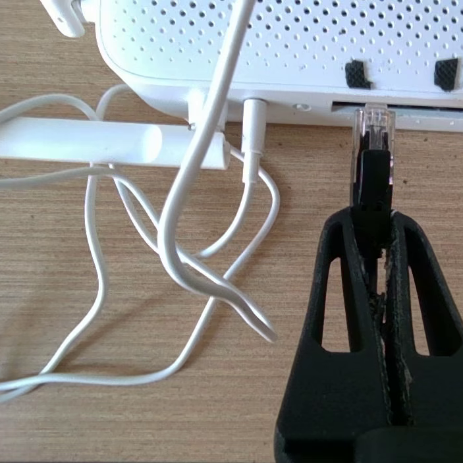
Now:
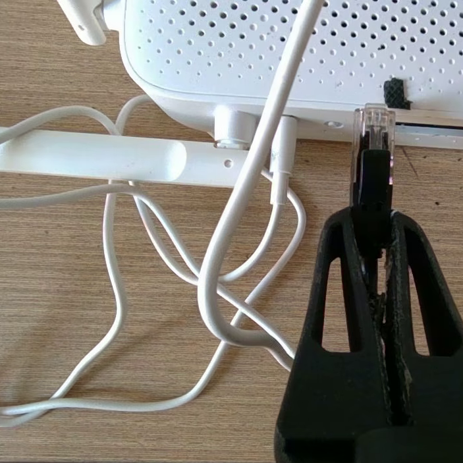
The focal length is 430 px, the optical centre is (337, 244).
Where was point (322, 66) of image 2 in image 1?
[287, 51]
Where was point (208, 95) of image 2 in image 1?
[180, 80]
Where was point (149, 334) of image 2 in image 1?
[133, 312]
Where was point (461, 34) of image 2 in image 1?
[417, 18]
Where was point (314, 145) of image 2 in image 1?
[286, 129]
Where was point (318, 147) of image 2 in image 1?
[290, 131]
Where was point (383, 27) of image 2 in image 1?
[344, 13]
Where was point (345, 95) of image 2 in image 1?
[310, 78]
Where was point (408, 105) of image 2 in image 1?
[369, 85]
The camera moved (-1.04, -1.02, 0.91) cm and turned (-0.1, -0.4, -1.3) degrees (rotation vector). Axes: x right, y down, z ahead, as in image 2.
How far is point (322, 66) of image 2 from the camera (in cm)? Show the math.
Match in image 1: (287, 51)
Lens distortion: small
With the camera's turn undone = (287, 51) rotated by (0.1, 0.4, 1.3) degrees = (294, 49)
Shift in x = 294 - 322 = -28 px
Pixels from centre = 294 - 337 = -43 px
Depth = (focal length × move right - pixels from centre × move ahead) / shift = (430 × (-1.04) - (-43) × 0.91) / (-28) = (-447.2 - (-39.13)) / (-28) = -408.07 / (-28) = 14.6 cm
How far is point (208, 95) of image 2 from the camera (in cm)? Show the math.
Match in image 1: (180, 80)
Lens distortion: small
With the camera's turn undone = (180, 80) rotated by (0.1, 0.4, 1.3) degrees = (187, 76)
Shift in x = 187 - 208 = -21 px
Pixels from centre = 187 - 337 = -150 px
Depth = (focal length × move right - pixels from centre × move ahead) / shift = (430 × (-1.04) - (-150) × 0.91) / (-21) = (-447.2 - (-136.5)) / (-21) = -310.7 / (-21) = 14.8 cm
